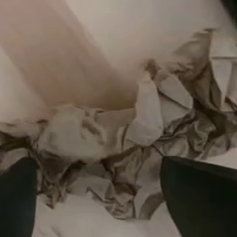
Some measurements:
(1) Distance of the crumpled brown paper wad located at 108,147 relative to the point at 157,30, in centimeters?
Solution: ~5 cm
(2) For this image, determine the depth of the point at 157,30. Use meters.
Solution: ~0.13 m
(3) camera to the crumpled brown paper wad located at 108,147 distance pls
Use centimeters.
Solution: ~11 cm
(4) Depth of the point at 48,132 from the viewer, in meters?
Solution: ~0.10 m
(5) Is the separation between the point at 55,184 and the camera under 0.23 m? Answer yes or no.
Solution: yes
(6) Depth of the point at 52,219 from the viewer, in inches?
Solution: ~5 in
